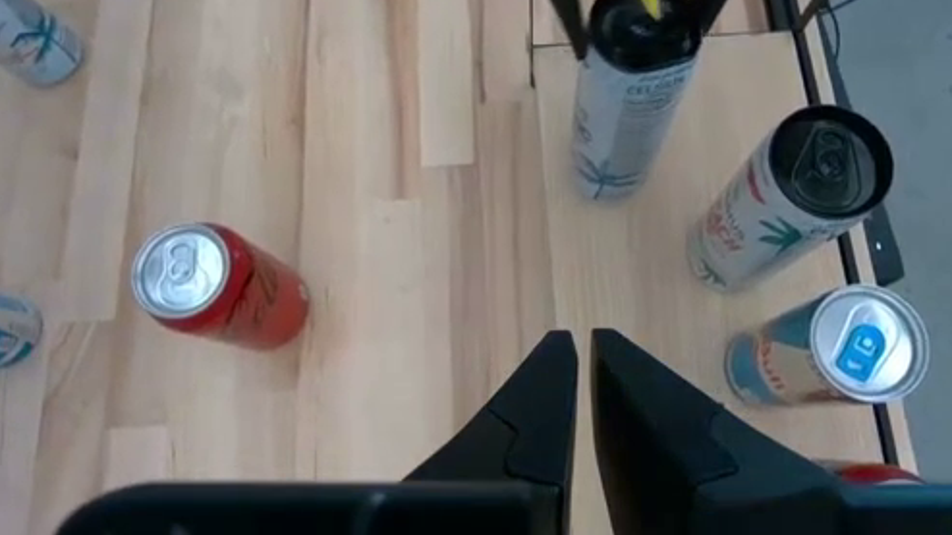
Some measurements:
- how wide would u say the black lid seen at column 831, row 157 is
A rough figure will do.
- 0.05 m
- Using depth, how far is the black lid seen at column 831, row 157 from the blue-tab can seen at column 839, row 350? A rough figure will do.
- 0.09 m
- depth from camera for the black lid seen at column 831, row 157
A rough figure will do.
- 0.28 m
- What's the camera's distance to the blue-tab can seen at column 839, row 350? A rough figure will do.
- 0.28 m
